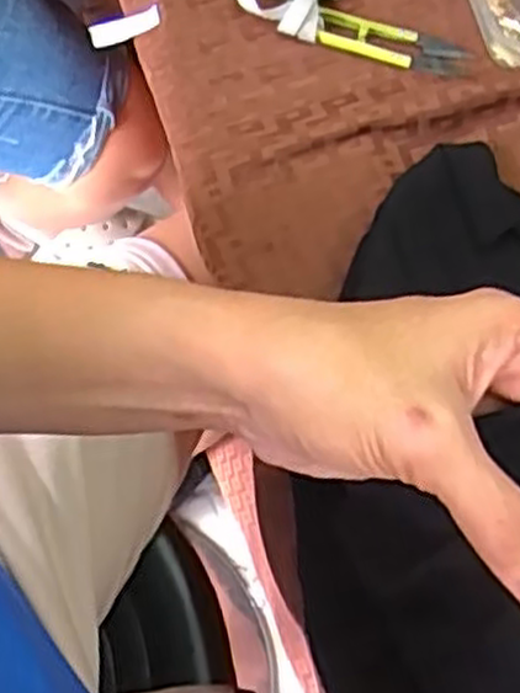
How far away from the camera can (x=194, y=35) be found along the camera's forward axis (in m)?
0.477

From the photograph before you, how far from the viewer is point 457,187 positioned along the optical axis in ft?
1.478

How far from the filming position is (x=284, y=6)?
47.4 centimetres

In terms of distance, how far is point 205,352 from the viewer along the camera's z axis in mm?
270

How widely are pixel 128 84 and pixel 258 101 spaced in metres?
0.291

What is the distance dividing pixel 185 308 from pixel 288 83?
0.237 m

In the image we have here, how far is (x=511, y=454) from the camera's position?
27.6cm

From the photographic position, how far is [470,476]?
0.249 metres

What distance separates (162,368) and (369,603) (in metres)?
0.171

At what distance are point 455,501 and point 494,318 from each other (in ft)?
0.181

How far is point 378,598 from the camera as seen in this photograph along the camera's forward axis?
395mm

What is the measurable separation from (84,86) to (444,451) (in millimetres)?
541

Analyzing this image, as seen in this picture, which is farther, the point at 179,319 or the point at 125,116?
the point at 125,116

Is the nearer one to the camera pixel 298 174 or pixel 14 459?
pixel 298 174

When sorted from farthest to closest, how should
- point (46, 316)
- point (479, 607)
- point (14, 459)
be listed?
point (14, 459) → point (479, 607) → point (46, 316)

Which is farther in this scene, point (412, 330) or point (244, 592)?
point (244, 592)

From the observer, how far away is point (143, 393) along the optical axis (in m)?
0.291

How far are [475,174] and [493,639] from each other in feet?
0.728

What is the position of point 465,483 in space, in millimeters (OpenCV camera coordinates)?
(54, 36, 249)

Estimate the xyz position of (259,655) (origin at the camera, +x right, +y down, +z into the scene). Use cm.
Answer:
(-0.4, 34.2, 104.2)

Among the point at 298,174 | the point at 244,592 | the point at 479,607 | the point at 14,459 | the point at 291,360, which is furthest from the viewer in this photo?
the point at 244,592

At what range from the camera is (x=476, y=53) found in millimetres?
475

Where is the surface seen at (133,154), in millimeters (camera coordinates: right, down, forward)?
(-109, -166, 738)
